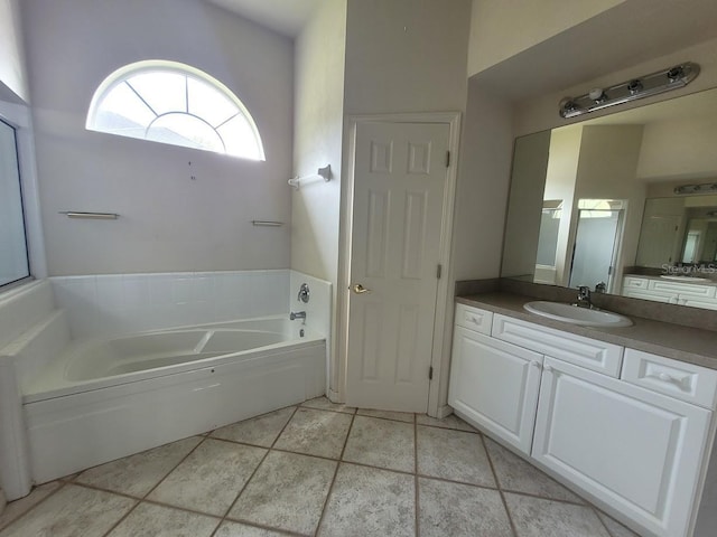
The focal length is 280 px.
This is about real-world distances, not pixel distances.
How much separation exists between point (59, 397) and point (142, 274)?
1.10 metres

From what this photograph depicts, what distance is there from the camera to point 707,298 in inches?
53.7

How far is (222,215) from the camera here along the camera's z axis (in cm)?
252

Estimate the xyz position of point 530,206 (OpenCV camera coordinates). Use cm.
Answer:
(121, -44, 200)

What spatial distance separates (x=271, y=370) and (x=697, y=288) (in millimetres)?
2418

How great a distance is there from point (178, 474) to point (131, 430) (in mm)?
375

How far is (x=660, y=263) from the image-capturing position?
152 cm

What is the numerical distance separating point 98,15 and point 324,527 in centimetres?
335

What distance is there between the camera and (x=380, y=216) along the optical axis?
74.6 inches

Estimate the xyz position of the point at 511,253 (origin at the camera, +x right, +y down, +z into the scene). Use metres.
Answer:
(1.13, -0.11, 2.11)

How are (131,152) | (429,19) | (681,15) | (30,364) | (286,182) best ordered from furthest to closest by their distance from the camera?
(286,182) > (131,152) > (429,19) > (30,364) > (681,15)

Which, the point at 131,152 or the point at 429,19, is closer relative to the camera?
the point at 429,19

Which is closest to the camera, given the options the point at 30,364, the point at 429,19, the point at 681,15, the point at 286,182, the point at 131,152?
the point at 681,15

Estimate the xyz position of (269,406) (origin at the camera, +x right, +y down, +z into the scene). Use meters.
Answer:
(-0.62, 0.97, 1.99)

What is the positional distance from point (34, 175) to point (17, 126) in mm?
291

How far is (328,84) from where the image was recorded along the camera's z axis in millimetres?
2055

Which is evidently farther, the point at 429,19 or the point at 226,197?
the point at 226,197

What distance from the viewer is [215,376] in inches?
69.6

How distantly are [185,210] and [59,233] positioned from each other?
2.57 feet

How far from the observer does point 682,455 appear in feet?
3.52

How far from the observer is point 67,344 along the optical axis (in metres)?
1.96

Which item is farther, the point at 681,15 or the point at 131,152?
the point at 131,152

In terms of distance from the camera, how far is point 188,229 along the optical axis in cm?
240
